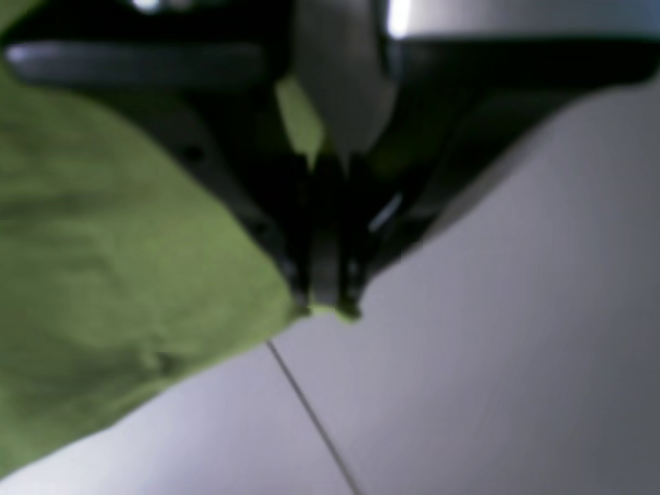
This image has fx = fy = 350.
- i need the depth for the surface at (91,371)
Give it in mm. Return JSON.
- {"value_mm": 162}
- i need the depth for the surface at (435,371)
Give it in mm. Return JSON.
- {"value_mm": 147}
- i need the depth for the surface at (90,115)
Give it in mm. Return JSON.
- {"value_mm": 151}
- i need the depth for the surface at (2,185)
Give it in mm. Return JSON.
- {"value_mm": 158}
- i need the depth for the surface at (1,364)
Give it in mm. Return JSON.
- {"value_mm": 165}
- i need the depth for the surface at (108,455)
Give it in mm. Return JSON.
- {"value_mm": 169}
